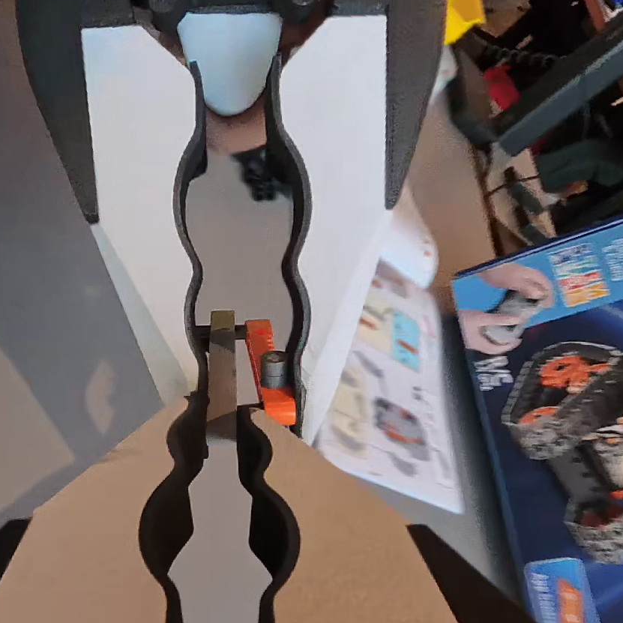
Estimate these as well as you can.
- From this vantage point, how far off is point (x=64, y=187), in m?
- 0.288 m
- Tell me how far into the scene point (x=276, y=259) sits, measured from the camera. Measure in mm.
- 381 mm
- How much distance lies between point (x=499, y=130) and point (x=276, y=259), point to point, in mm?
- 563 mm
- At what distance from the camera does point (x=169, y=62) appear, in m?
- 0.149 m
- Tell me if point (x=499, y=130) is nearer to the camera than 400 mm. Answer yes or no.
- no
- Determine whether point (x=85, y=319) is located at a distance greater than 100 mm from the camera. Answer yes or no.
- yes
